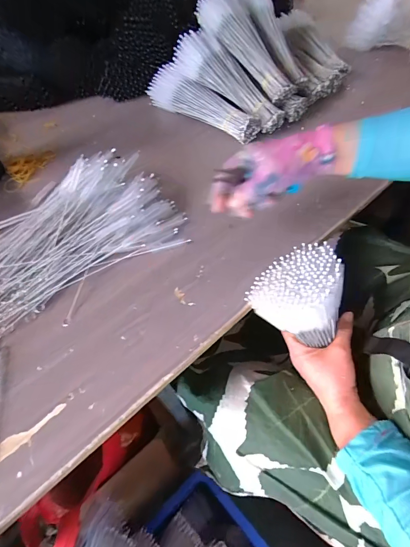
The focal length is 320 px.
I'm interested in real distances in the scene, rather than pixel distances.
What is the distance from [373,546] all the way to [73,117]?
81.6 cm

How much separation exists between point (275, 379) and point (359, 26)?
2.723 feet

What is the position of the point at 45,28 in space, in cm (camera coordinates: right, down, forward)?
(-31.9, -49.3, 61.7)

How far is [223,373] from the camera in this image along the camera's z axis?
0.525 m

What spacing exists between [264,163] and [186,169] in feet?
0.859

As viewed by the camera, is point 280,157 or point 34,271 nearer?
point 280,157

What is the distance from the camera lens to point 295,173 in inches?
13.46

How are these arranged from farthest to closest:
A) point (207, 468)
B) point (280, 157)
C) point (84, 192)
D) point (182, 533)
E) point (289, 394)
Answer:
1. point (182, 533)
2. point (207, 468)
3. point (84, 192)
4. point (289, 394)
5. point (280, 157)

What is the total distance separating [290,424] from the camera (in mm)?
386

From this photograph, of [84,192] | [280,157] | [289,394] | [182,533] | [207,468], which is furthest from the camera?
[182,533]

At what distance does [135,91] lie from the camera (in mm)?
691

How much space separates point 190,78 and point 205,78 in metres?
0.030

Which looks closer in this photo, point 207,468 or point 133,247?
point 133,247

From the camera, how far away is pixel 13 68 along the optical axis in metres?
0.668

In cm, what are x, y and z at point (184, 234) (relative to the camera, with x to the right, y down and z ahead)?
(-2.8, -5.7, 45.2)

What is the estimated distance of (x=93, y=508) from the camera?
25.33 inches

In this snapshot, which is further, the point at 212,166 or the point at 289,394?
the point at 212,166

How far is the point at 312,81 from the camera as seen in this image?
59.2cm

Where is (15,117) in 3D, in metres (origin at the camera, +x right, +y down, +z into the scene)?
(-0.399, -0.334, 0.668)

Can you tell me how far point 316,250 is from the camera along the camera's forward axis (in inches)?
14.67

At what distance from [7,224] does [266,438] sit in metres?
0.457

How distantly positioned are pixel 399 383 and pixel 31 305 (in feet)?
1.418

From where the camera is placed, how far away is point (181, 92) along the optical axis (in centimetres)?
60.0
